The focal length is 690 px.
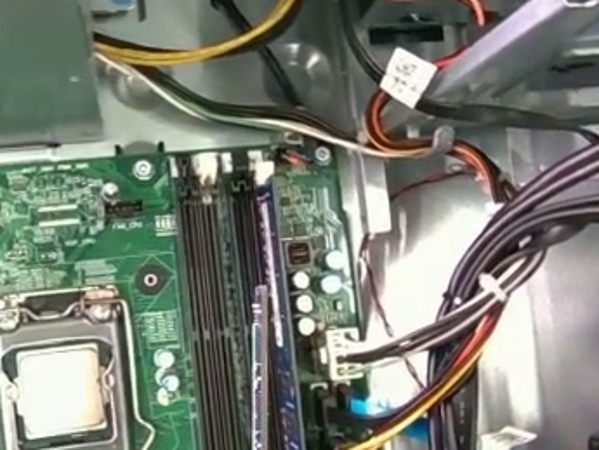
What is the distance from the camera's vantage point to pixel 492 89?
22.5 centimetres

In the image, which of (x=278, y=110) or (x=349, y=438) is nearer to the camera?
(x=349, y=438)

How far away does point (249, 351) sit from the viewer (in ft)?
0.863

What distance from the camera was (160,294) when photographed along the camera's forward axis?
0.264m

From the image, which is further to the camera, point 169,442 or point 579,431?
point 579,431

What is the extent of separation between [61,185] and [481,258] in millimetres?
157

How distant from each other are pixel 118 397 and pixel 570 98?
0.662 ft

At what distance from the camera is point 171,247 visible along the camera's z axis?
267mm

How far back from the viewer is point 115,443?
24.7 cm

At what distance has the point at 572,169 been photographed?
23.3 cm

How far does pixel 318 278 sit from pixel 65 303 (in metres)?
0.099

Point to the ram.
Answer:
[263, 428]

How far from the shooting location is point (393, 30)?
1.001 feet

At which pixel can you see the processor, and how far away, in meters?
[63,386], 0.244 meters

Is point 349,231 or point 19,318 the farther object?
point 349,231

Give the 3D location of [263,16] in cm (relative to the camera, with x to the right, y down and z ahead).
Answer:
(-1.6, -8.8, 29.9)

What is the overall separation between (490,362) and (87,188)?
0.189 metres

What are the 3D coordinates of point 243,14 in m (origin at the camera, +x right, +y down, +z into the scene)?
(-0.024, -0.088, 0.297)

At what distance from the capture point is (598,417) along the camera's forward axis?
322 mm
